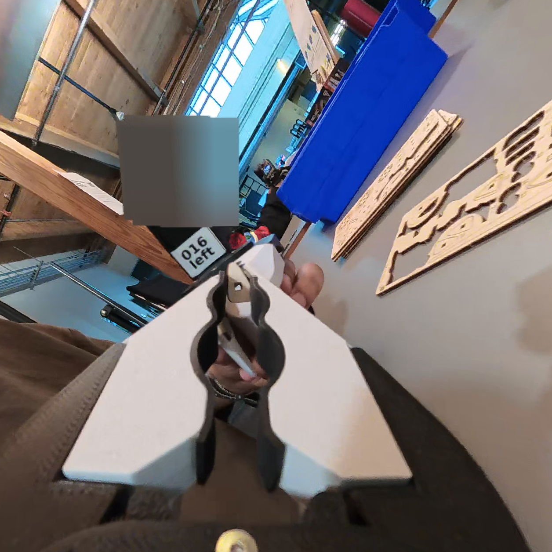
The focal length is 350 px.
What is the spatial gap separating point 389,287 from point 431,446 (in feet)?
0.682

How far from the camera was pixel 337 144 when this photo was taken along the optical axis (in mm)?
555

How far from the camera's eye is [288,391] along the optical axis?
0.260 ft

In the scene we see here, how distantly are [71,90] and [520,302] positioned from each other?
4995mm

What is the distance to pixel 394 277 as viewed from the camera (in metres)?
0.282

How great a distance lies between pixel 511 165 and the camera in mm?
229

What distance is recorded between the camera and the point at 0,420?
0.713 feet

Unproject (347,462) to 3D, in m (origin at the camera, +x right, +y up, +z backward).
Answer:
(0.013, -0.035, -0.065)

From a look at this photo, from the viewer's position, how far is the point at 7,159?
1.861m

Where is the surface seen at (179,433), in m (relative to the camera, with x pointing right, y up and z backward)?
(-0.020, -0.032, -0.067)

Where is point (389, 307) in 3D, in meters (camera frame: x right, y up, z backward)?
(0.078, -0.025, -0.260)

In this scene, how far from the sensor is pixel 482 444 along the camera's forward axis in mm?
133

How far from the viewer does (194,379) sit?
80 mm

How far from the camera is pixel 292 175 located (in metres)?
0.555

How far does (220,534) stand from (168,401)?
31 mm
